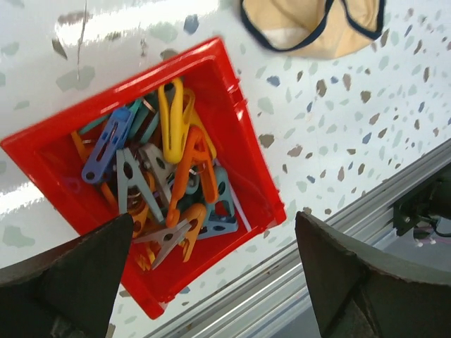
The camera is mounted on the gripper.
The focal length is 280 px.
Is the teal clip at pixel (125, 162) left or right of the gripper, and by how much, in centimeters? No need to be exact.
6 cm left

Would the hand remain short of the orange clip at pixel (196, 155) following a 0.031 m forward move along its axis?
yes

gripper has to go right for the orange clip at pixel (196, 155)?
no

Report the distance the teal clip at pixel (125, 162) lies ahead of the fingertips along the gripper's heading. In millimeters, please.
~49 mm

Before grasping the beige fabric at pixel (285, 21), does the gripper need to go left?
no

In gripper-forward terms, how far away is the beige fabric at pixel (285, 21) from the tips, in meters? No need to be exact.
~0.19 m

